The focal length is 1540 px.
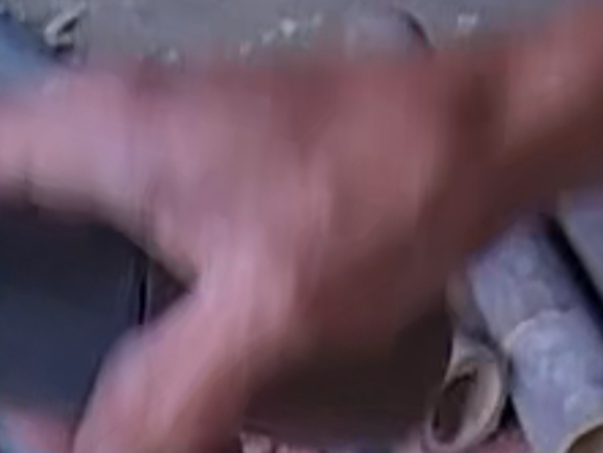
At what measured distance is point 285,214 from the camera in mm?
262

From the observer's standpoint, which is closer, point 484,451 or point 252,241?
point 252,241

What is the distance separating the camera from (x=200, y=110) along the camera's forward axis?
0.273 meters

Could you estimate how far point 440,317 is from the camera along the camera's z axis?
293 mm

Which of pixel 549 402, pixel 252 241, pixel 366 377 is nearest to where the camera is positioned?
pixel 252 241

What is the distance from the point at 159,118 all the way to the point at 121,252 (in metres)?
0.026

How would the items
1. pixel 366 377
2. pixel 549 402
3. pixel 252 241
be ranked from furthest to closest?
pixel 549 402, pixel 366 377, pixel 252 241

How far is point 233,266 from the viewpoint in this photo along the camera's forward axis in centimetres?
26.4

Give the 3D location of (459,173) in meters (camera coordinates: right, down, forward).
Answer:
(0.027, -0.009, 0.269)

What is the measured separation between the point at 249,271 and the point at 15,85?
44.21 inches

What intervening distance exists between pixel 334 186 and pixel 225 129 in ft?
0.080

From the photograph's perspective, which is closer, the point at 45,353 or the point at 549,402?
the point at 45,353

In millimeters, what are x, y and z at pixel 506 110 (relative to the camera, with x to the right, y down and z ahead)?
(36, -20, 274)

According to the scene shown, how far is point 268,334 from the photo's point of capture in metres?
0.259

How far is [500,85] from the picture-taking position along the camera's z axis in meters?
0.274

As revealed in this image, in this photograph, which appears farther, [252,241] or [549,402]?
[549,402]

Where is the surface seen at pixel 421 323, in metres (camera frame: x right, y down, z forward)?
(0.022, 0.018, 0.289)

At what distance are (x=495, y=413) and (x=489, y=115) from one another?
67.8 centimetres

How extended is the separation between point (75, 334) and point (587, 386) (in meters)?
0.646

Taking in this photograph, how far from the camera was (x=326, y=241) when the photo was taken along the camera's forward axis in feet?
0.845

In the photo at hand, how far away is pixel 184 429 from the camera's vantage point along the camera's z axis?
0.882ft

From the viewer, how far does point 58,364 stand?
0.281 metres

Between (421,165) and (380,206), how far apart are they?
0.010 metres
